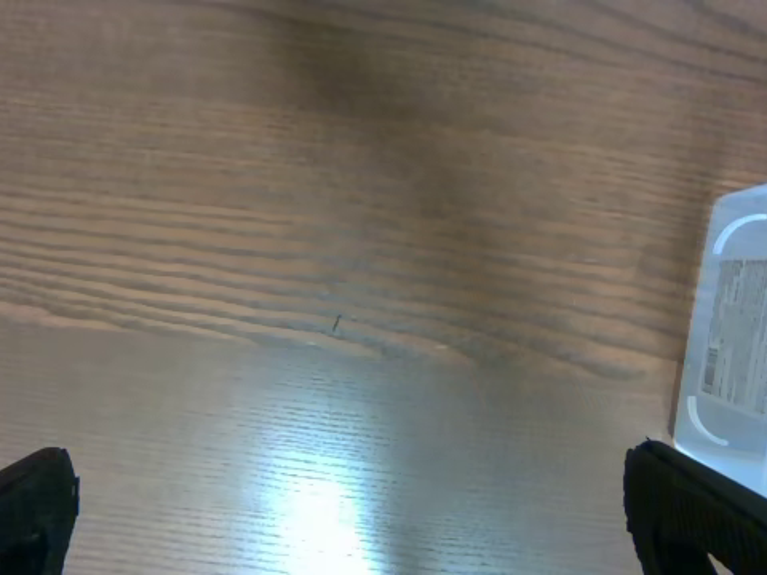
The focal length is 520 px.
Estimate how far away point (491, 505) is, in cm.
32.7
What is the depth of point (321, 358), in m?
0.320
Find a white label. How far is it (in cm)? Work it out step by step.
Position in the image: (756, 289)
Edges: (736, 407), (762, 261)
Size in the image = √((762 - 736)² + (407 - 261)²) = 148 px
Physical size ≈ 7.4 cm
Distance from the camera = focal length × physical size / size in the image = 520 × 7.4 / 148 = 26.0 cm
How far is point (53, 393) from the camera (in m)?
0.318
